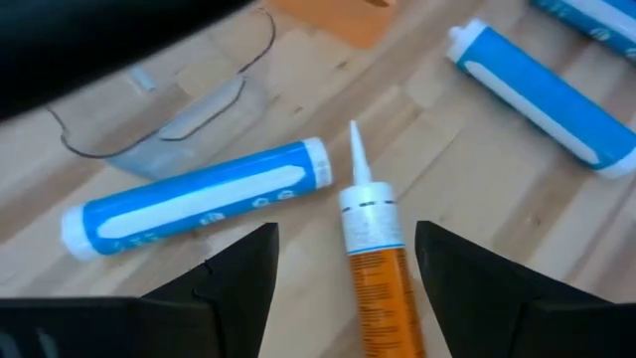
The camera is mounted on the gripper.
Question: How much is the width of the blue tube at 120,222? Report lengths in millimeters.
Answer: 46 mm

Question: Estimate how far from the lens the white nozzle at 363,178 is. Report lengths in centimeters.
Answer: 29.3 cm

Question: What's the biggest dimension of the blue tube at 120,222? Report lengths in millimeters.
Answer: 218 mm

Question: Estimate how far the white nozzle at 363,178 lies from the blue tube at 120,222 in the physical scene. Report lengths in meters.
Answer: 0.203 m

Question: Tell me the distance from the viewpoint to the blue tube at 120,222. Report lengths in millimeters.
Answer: 251 mm

